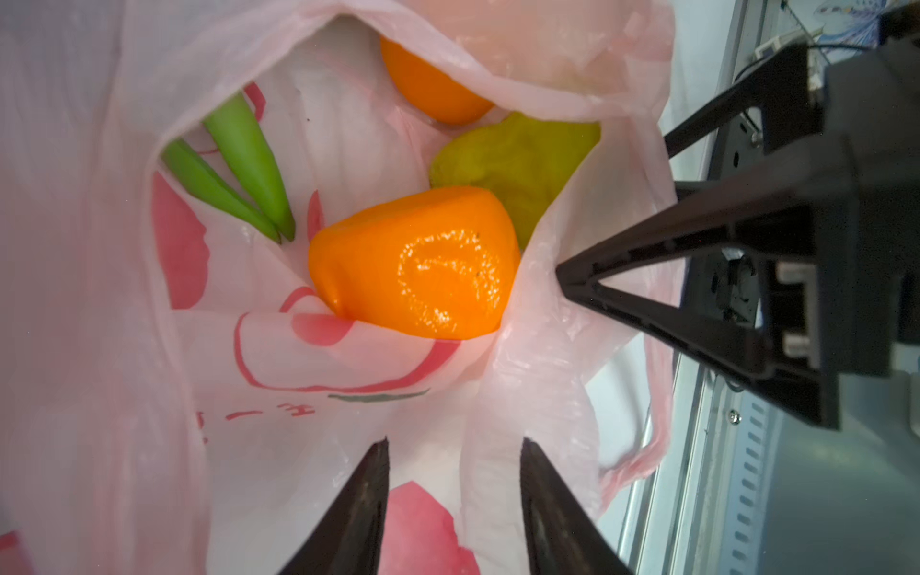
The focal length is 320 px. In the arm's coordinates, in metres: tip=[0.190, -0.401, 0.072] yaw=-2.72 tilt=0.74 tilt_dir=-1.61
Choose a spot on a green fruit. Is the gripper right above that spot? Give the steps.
Green fruit: pixel (480, 160)
Spot straight below the gripper: (408, 419)
Gap right in the picture ≈ 0.024 m
Gap up in the picture ≈ 0.110 m
Picture right, in the arm's axes = (cos(yaw), sin(yaw)) = (cos(-2.72), sin(-2.72)) = (-0.912, -0.409)
Picture up, in the arm's axes = (-sin(yaw), cos(yaw)) = (0.409, -0.912)
Move = gap right × picture right + gap up × picture up = 0.024 × (-0.912, -0.409) + 0.110 × (0.409, -0.912) = (0.023, -0.110) m
New position = tip + move = (0.190, -0.401) + (0.023, -0.110) = (0.213, -0.511) m
Length of the move = √(0.023² + (-0.110)²) = 0.112 m
Lined up (within 0.02 m)? 0.112 ≥ 0.02, so no
